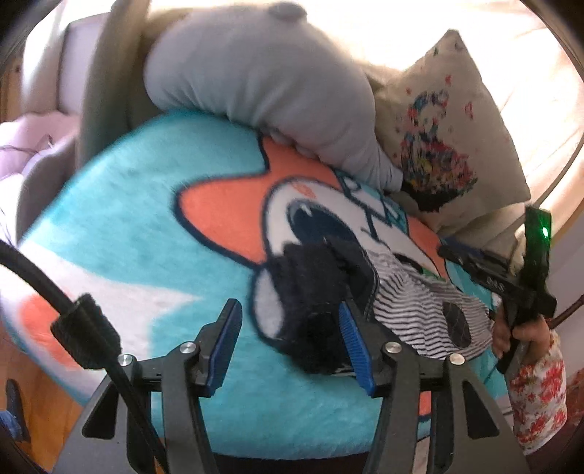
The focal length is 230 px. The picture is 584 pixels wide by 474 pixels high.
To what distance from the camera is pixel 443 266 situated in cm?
37.3

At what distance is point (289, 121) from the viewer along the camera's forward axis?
0.277 meters

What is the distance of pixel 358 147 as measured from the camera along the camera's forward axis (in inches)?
12.22

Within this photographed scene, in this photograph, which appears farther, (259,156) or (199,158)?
(259,156)

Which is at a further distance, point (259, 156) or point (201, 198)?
point (259, 156)

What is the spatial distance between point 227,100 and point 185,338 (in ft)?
0.940

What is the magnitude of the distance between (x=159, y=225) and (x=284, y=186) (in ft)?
0.521

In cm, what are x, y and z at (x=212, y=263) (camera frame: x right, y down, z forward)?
(-5.8, 1.3, 16.0)

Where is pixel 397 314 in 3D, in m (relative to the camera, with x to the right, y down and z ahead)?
(0.103, 0.066, 0.193)

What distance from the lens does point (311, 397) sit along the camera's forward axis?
0.134 meters

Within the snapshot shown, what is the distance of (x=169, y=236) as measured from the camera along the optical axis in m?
0.153

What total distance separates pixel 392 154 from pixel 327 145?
0.124 metres

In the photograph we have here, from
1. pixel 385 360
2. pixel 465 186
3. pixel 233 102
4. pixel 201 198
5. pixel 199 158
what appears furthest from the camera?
pixel 465 186

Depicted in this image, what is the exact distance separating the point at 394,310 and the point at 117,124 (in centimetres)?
58.7

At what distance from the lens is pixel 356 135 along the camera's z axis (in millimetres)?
291

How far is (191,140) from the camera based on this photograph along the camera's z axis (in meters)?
0.230

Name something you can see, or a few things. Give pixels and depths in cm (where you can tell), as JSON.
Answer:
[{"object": "bright cartoon blanket", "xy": [146, 219], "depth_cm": 15.0}, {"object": "cream pillow", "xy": [449, 128], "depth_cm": 24.3}, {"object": "pants", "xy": [412, 303], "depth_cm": 21.2}, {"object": "grey cushion", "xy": [263, 84], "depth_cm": 22.6}, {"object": "flowered sleeve", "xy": [540, 397]}]

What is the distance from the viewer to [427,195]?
1.163 ft
